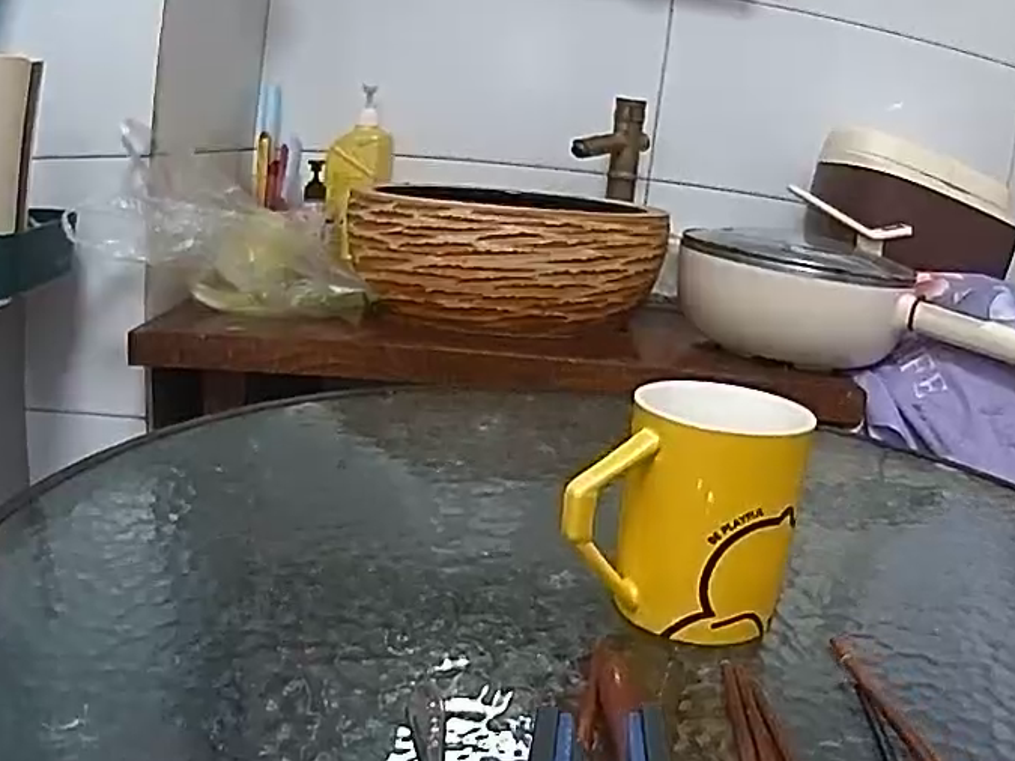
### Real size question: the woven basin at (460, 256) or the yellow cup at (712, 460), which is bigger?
the woven basin

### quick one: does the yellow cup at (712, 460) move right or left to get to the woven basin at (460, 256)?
left

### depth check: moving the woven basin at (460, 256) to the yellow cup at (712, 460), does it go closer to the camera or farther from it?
closer

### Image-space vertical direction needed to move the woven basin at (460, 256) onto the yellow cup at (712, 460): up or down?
down

